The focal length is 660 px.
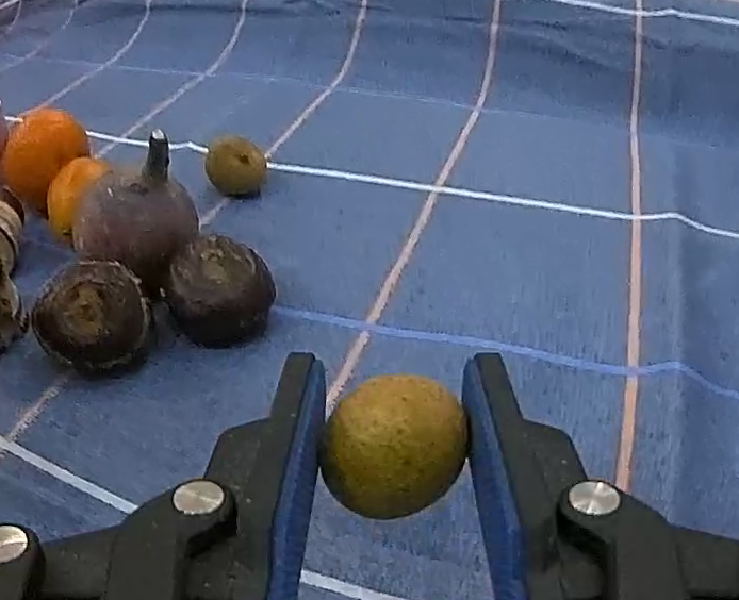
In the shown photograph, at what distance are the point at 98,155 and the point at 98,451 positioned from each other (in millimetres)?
194

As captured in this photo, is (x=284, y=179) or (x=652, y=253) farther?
(x=284, y=179)

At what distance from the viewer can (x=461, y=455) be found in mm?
112

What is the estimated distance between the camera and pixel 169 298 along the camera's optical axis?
21.1 centimetres

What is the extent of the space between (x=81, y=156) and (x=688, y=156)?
0.303 meters

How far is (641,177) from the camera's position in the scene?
0.292 metres

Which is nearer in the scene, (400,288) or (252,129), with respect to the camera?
(400,288)

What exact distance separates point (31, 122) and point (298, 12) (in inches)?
8.37

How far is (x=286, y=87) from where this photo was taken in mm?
379

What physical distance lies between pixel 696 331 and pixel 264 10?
13.78 inches

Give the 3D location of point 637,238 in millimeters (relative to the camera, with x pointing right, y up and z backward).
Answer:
(110, 23, -253)

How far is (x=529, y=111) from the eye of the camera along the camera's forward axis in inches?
13.69

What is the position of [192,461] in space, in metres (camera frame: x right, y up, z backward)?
(-0.052, -0.048, -0.184)

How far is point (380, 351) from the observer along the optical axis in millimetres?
215

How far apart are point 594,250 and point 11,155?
259 millimetres

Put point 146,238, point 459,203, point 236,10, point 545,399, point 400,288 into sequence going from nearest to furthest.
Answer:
point 545,399, point 146,238, point 400,288, point 459,203, point 236,10

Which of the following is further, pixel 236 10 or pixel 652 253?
pixel 236 10

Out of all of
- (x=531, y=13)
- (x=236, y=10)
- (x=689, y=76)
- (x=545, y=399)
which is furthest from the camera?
(x=236, y=10)

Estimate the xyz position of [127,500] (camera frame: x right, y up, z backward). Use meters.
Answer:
(-0.068, -0.059, -0.172)

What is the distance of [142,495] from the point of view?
17.4cm

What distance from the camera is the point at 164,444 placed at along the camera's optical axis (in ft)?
0.616

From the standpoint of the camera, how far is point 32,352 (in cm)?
21.5

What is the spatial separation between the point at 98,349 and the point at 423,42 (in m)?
0.283
